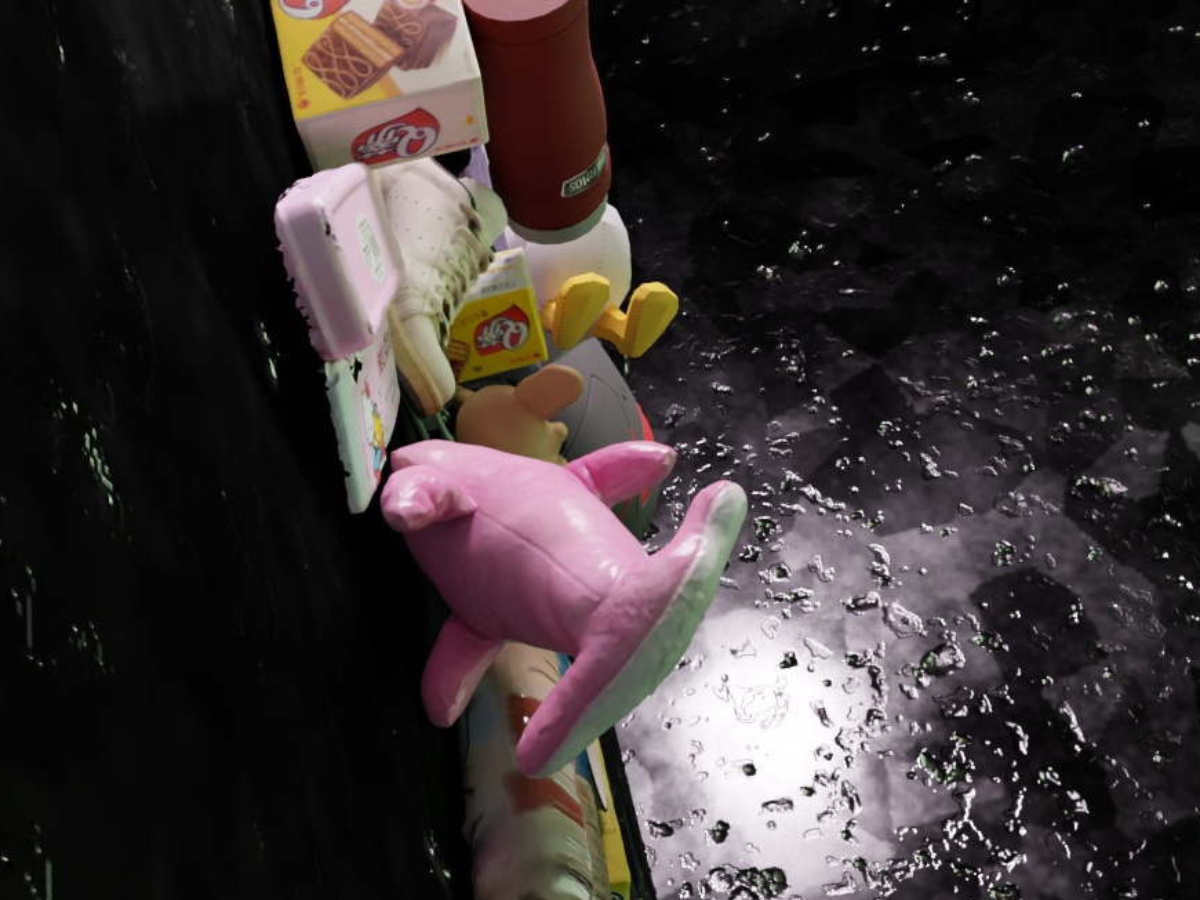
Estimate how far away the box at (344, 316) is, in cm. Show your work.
Opposite edges: (293, 183), (375, 493)
Physical span ≈ 16.6 cm
Apparent span = √((375 - 293)² + (493 - 183)²) = 321 px
Focal length ≈ 1270 px
Distance from the camera = focal length × physical span / apparent span = 1270 × 16.6 / 321 = 65.7 cm
